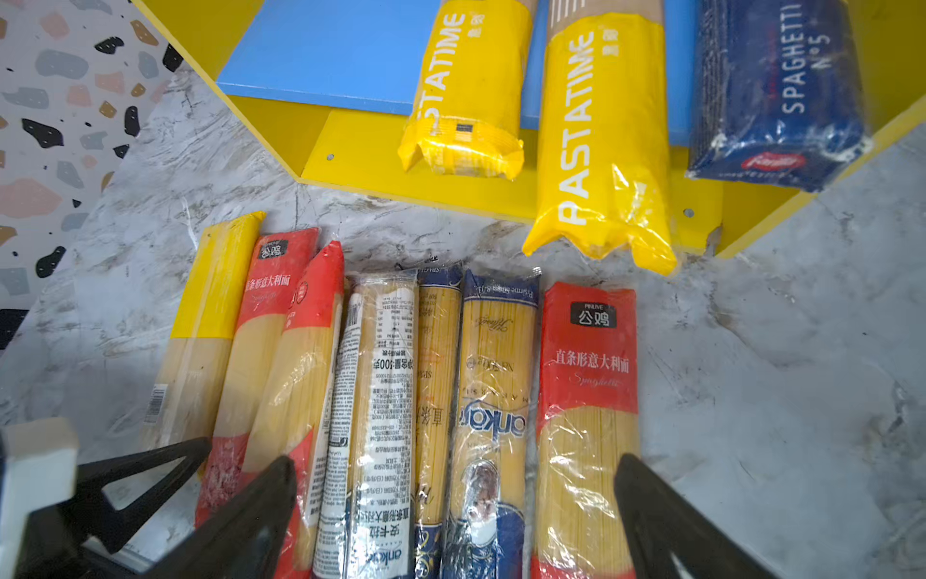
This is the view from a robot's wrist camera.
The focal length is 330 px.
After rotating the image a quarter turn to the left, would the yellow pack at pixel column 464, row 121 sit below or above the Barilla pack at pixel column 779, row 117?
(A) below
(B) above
A
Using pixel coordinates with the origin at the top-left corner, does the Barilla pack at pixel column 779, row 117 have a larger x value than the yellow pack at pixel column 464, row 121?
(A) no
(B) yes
B
